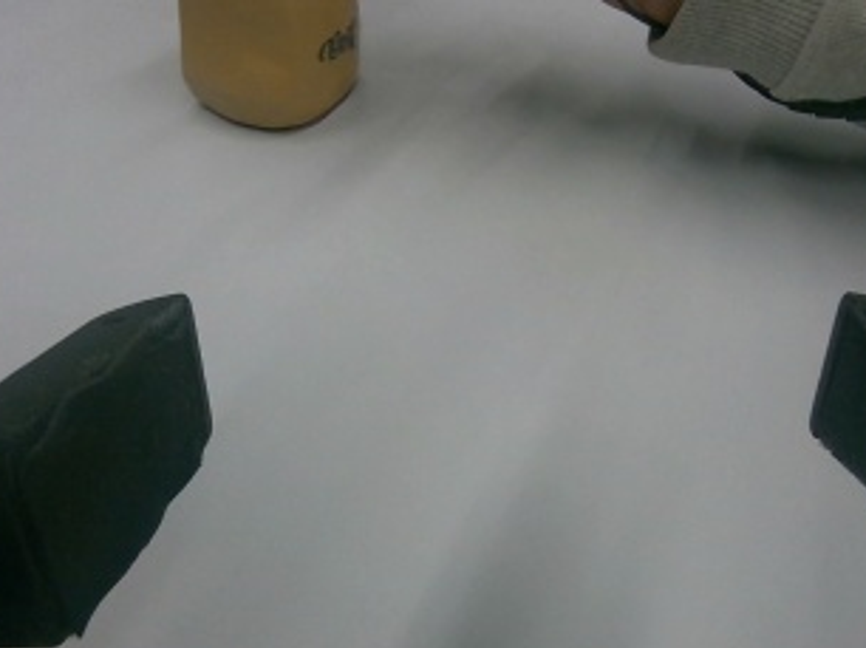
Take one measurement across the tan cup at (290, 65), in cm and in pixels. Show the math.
Physical size ≈ 7.5 cm
Edge pixels: (185, 65), (358, 65)
Apparent size = 358 − 185 = 173 px
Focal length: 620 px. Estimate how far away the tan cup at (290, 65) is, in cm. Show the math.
Distance = focal length × physical size ÷ apparent size = 620 × 7.5 ÷ 173 = 26.9 cm
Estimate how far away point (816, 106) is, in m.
0.273
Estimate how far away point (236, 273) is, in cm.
22.0
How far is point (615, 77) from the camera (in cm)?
36.0
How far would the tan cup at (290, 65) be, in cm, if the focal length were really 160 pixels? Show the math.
Distance = focal length × physical size ÷ apparent size = 160 × 7.5 ÷ 173 = 6.9 cm
